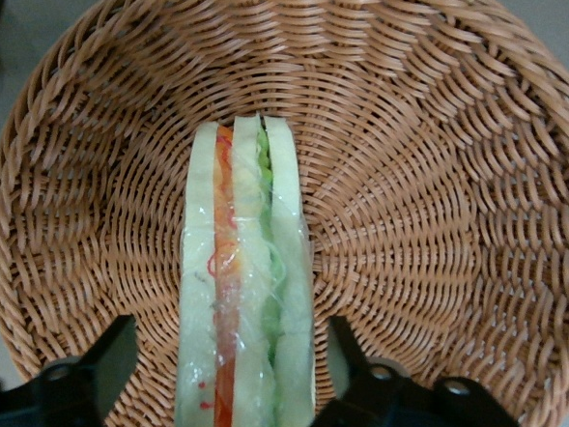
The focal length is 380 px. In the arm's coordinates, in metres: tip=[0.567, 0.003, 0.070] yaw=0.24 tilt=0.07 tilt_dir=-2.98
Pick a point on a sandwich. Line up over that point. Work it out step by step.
Sandwich: pixel (245, 327)
Spot straight below the gripper: (234, 325)
Error right in the image ≈ 0.009 m
Error up in the image ≈ 0.015 m
Image right, in the arm's axes = (cos(yaw), sin(yaw)) = (cos(0.24), sin(0.24)) = (0.971, 0.238)
Image up, in the arm's axes = (-sin(yaw), cos(yaw)) = (-0.238, 0.971)
Move = error right × image right + error up × image up = 0.009 × (0.971, 0.238) + 0.015 × (-0.238, 0.971) = (0.005, 0.017) m
Target = tip + move = (0.567, 0.003) + (0.005, 0.017) = (0.572, 0.020) m
Distance to move = √(0.005² + 0.017²) = 0.018 m
Lined up already (within 0.02 m)? 0.018 < 0.02, so yes
